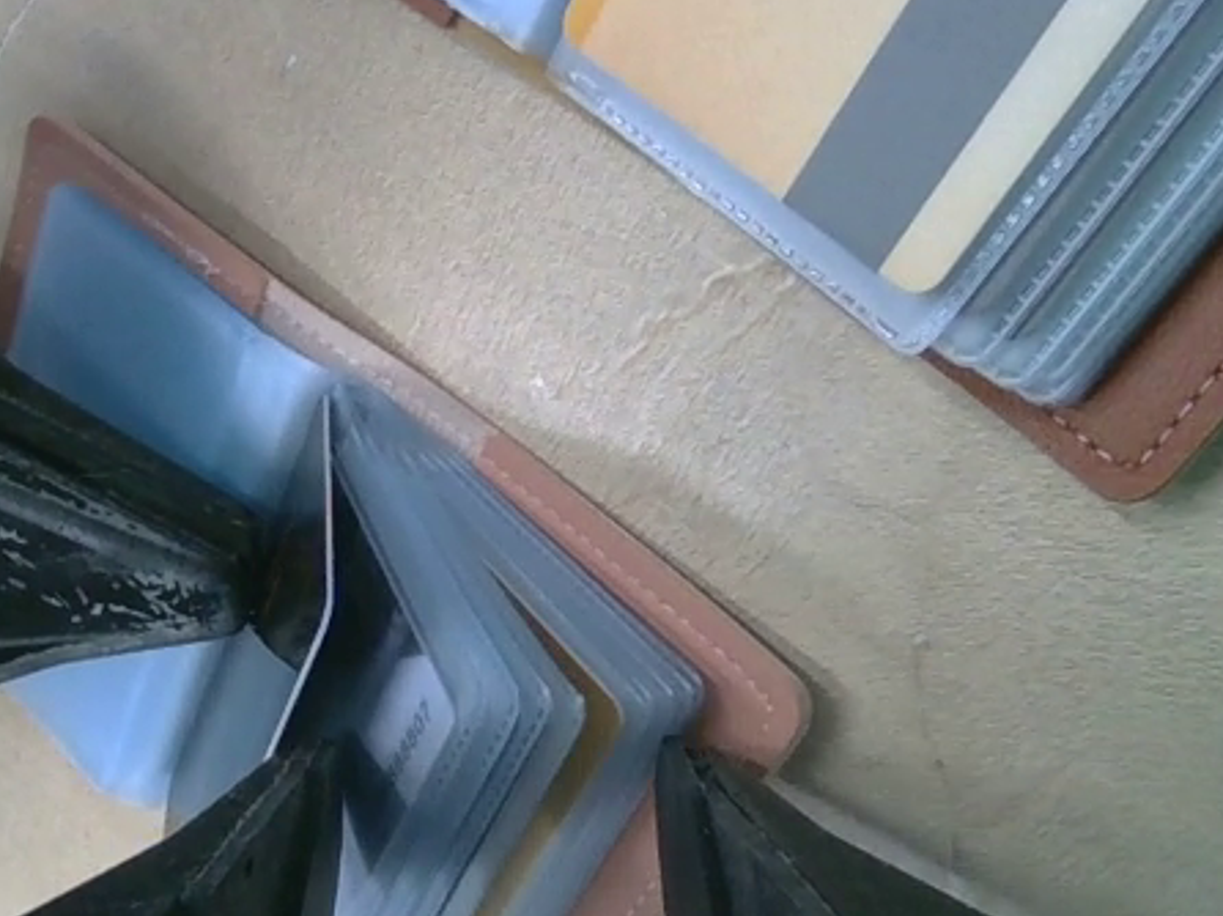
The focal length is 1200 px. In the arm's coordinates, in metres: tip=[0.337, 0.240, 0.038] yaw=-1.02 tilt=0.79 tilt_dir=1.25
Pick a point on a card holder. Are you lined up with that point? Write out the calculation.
Card holder: pixel (755, 697)
Going straight down, the gripper lands at: (500, 720)
Error right in the image ≈ 0.024 m
Error up in the image ≈ 0.001 m
Image right, in the arm's axes = (cos(yaw), sin(yaw)) = (cos(-1.02), sin(-1.02)) = (0.523, -0.852)
Image up, in the arm's axes = (-sin(yaw), cos(yaw)) = (0.852, 0.523)
Move = error right × image right + error up × image up = 0.024 × (0.523, -0.852) + 0.001 × (0.852, 0.523) = (0.013, -0.020) m
New position = tip + move = (0.337, 0.240) + (0.013, -0.020) = (0.350, 0.220) m
Distance to move = √(0.013² + (-0.020)²) = 0.024 m
Lined up (within 0.02 m)? 0.024 ≥ 0.02, so no
